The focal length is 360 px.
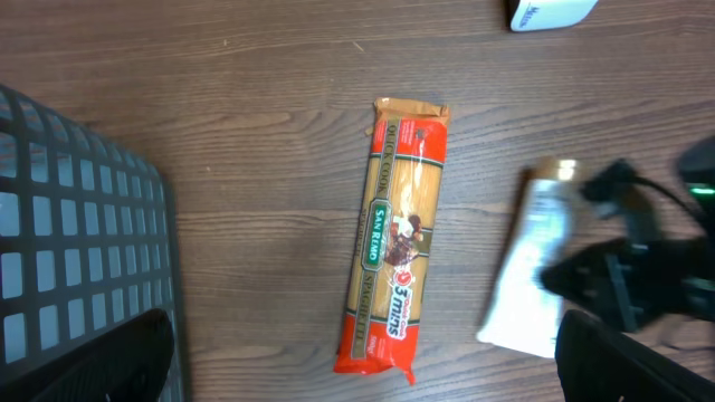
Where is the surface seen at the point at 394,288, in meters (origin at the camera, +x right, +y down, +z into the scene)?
(0.040, 0.094, 0.395)

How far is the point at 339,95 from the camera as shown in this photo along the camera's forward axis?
454 mm

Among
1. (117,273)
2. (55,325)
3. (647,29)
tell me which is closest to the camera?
(55,325)

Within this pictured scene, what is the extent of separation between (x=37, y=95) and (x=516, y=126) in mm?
622

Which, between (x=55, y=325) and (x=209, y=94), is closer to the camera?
(x=55, y=325)

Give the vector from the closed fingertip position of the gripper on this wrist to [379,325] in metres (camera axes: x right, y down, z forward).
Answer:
(0.024, 0.099, 0.296)

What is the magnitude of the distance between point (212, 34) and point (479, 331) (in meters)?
0.499

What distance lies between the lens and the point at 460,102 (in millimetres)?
444

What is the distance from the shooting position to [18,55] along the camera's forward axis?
483 millimetres

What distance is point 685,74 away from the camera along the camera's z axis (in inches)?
17.01

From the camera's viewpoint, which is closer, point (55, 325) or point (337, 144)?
point (55, 325)

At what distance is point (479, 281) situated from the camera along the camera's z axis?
42.7 centimetres

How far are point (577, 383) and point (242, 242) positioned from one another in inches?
16.26

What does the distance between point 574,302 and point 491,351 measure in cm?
12.5

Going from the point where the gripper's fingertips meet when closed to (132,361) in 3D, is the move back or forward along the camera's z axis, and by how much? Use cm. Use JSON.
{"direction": "back", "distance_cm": 1.8}

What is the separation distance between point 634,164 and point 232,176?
48.5cm

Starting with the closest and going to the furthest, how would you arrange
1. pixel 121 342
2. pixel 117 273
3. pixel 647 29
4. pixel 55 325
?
pixel 121 342
pixel 55 325
pixel 117 273
pixel 647 29

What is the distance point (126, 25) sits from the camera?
47.8 centimetres

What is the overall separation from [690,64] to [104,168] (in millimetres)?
646

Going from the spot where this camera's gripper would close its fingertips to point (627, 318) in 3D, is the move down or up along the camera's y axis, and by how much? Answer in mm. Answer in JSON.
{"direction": "down", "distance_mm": 55}

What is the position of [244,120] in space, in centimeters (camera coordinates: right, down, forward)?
(-14.4, -10.4, 45.8)

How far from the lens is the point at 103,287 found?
11.24 inches

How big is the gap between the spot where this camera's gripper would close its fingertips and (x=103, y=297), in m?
0.278

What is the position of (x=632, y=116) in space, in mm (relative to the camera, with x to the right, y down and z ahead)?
(330, -103, 431)

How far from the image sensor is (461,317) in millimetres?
425

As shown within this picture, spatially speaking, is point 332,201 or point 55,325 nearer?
point 55,325

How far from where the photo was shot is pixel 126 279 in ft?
1.041
